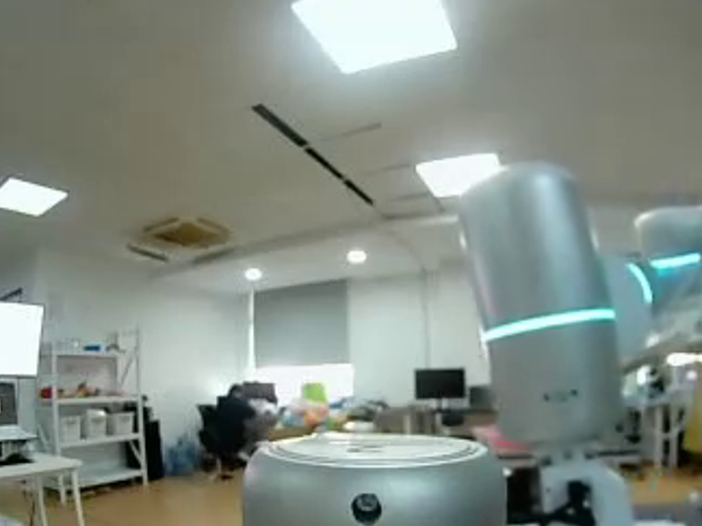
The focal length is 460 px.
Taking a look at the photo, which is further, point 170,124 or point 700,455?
point 700,455

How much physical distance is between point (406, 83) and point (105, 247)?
3.734 metres

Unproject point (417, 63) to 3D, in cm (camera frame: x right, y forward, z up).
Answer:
(32.4, 227.6, 108.1)

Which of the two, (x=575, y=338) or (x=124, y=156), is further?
(x=124, y=156)

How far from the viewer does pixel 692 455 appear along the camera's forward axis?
138.38 inches

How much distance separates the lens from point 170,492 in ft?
13.052

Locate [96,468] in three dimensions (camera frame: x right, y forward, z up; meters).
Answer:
(-2.806, 4.034, -2.027)

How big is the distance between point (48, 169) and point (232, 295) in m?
3.906

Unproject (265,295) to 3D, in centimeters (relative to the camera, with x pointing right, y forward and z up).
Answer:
(-119.3, 635.0, -43.0)

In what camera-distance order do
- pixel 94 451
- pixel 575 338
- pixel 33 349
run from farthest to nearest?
1. pixel 94 451
2. pixel 33 349
3. pixel 575 338

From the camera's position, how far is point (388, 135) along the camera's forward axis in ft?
9.828

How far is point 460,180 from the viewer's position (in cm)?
361.7

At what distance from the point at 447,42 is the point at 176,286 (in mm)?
4809

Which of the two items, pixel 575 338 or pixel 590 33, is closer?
pixel 575 338

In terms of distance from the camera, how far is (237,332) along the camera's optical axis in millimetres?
6342

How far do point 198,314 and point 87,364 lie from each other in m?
1.797

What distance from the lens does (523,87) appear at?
7.898 ft

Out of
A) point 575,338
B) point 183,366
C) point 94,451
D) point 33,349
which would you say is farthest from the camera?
point 183,366

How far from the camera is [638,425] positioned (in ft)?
12.666

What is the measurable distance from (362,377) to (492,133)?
3652mm

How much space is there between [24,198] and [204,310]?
3.363m

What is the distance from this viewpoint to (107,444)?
4282mm

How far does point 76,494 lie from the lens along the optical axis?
1526 mm
